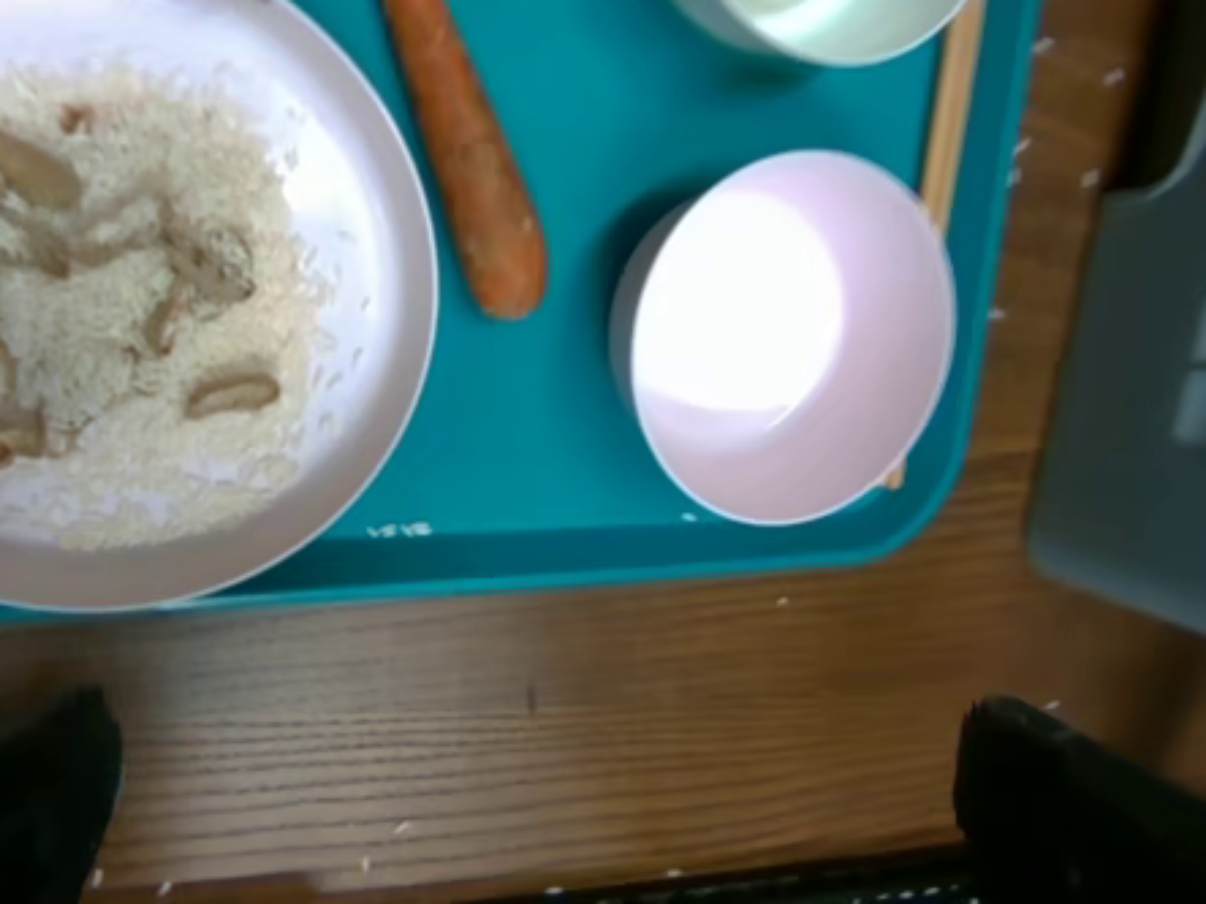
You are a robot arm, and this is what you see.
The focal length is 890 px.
I'm curious how wide the white bowl located at (783, 310) is.
Options: 254 mm | 557 mm | 116 mm
116 mm
